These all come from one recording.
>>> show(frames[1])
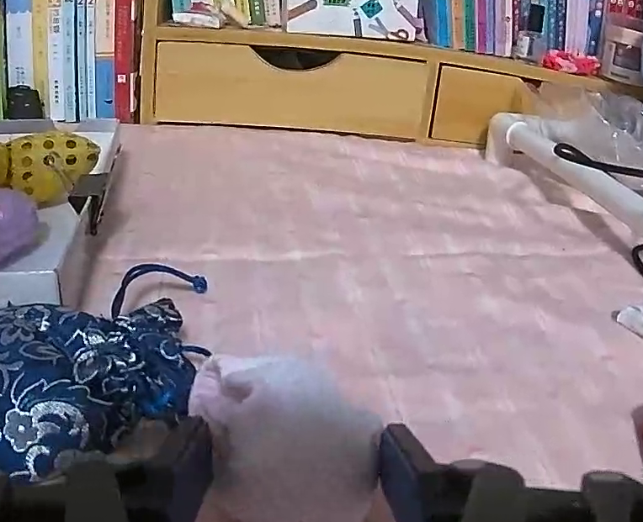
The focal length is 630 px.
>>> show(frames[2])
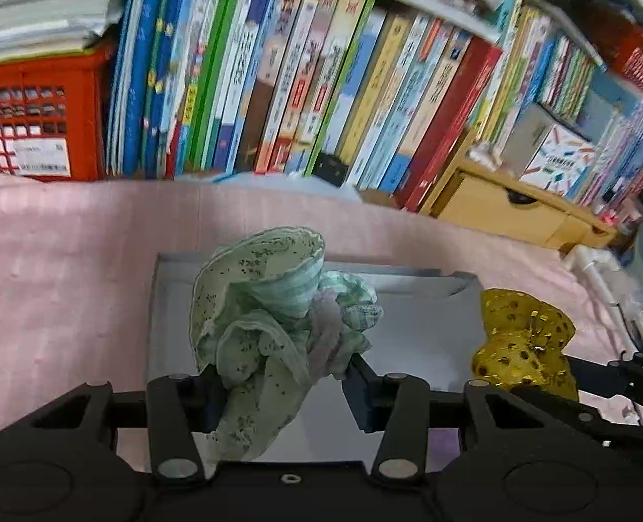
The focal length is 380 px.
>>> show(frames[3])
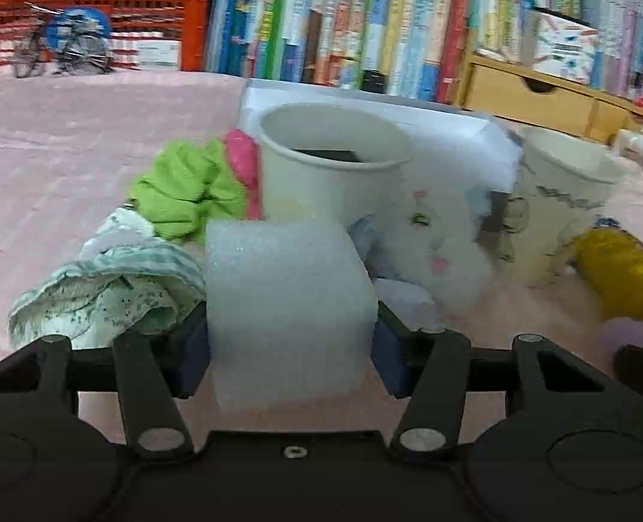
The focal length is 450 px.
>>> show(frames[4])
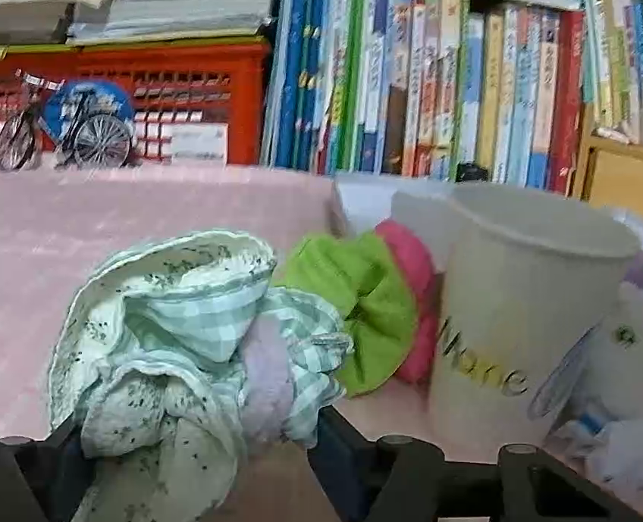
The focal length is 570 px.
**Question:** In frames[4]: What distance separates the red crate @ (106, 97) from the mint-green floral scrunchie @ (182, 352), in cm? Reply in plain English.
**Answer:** Somewhere around 50.2 centimetres.

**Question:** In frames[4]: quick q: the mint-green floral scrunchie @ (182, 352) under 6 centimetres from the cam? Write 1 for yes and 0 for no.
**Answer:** 0

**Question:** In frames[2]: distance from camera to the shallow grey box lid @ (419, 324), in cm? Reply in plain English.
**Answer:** Looks like 32.8 centimetres.

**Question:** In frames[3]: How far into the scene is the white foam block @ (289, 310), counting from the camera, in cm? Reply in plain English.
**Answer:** Its depth is about 12.2 centimetres.

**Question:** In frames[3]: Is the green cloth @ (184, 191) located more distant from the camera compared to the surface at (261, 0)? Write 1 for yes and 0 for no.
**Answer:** 0

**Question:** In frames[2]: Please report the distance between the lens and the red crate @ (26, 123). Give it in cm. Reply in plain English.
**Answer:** Maybe 24.2 centimetres.

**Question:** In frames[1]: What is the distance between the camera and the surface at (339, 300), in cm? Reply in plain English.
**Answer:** Somewhere near 28.3 centimetres.

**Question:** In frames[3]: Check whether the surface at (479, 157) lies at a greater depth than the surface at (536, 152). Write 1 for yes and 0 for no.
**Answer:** 1

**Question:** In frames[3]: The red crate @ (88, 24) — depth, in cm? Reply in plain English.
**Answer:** Roughly 47.8 centimetres.

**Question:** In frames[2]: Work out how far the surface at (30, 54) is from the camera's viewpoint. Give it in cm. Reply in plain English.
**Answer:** Around 18.6 centimetres.

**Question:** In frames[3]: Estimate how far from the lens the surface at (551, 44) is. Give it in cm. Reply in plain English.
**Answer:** Roughly 56.6 centimetres.

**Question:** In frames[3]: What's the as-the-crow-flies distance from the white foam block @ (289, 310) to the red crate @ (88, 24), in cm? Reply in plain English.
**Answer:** Close to 57.0 centimetres.

